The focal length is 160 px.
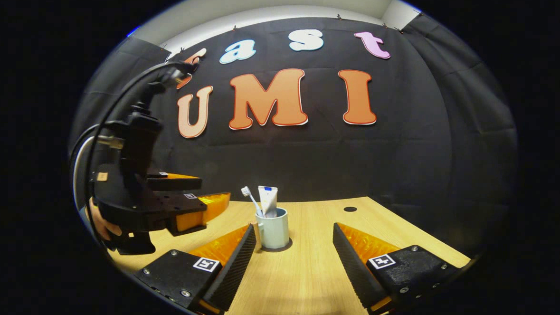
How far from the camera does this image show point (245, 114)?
66.0cm

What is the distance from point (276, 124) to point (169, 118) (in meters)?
0.779

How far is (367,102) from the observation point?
53.2cm

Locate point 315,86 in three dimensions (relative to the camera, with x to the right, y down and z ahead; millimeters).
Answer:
(145, -347, 576)

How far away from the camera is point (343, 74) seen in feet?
1.765

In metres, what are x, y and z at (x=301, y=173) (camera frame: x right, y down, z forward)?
(0.091, 0.076, 0.643)

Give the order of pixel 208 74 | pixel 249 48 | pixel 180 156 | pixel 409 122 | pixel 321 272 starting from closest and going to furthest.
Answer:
pixel 321 272 < pixel 409 122 < pixel 249 48 < pixel 208 74 < pixel 180 156

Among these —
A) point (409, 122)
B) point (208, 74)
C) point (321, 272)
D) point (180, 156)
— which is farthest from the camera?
point (180, 156)

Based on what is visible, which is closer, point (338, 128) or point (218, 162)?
point (338, 128)

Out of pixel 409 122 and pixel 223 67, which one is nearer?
pixel 409 122

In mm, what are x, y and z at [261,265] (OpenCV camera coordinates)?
(-40, 227, 212)

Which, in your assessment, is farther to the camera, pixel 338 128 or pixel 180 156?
pixel 180 156

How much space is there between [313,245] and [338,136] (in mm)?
478

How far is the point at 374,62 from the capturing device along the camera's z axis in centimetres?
48.7

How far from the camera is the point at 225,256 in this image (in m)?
0.080

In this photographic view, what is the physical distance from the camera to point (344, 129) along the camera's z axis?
575 millimetres

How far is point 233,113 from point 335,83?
487mm

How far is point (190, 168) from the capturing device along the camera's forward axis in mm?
786

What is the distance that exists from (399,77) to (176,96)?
1318 mm

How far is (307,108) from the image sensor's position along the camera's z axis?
0.597m

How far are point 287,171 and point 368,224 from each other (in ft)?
1.360

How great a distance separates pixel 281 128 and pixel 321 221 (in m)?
0.440

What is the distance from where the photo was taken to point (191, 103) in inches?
29.16
